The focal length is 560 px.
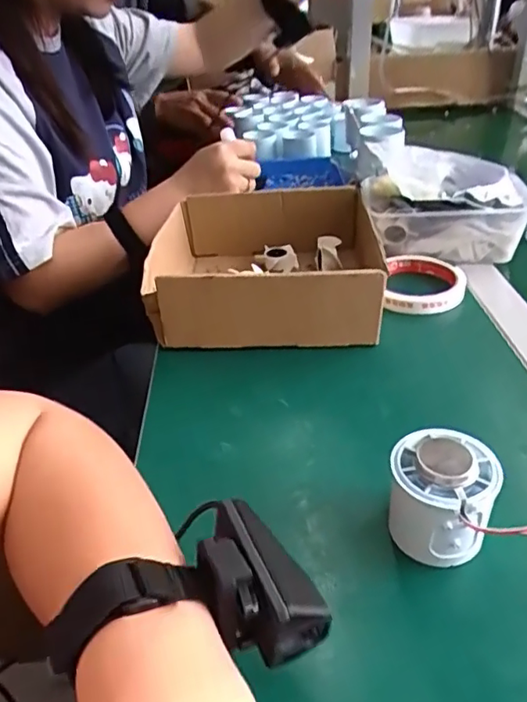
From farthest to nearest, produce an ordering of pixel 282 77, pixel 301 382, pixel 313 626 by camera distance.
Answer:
pixel 282 77
pixel 301 382
pixel 313 626

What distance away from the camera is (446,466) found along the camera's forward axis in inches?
11.25

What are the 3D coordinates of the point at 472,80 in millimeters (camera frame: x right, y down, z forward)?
(471, -609, 1266)

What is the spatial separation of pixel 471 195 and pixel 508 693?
16.63 inches

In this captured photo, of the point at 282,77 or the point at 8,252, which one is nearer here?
the point at 8,252

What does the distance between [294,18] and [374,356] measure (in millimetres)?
584

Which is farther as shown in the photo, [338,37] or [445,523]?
[338,37]

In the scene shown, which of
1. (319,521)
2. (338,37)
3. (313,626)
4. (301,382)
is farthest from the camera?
(338,37)

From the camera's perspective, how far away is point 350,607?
0.291 m

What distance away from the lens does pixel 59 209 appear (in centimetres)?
64.0

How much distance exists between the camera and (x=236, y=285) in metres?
0.440

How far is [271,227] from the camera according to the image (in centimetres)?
61.4

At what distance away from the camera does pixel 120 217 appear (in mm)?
678

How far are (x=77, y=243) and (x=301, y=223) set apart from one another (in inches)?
10.08

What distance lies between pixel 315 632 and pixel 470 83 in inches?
52.70

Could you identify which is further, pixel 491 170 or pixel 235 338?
pixel 491 170

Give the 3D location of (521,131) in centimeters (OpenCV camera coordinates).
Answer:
(52.4, -44.6, 114.4)

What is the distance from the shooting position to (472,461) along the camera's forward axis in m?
0.288

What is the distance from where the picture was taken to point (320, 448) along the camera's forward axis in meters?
0.384

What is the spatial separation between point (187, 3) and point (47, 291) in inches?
41.49

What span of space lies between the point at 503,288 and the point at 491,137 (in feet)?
2.263

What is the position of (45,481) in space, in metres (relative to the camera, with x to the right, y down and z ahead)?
(-0.114, 0.068, 0.295)

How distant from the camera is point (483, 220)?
21.93 inches
